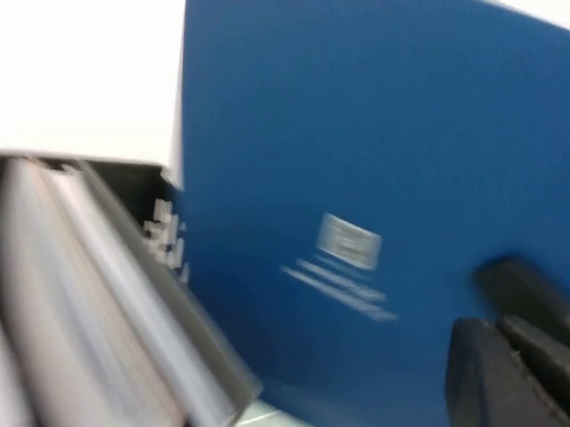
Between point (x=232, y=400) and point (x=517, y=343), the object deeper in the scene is point (x=232, y=400).
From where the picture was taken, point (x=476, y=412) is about 0.095 m away.
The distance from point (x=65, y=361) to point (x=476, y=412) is 0.225 m.
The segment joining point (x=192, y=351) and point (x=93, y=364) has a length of 0.051 m.
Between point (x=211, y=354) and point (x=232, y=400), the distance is 0.029 m.
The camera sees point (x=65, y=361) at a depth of 0.267 m.
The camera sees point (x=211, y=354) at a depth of 0.290 m.
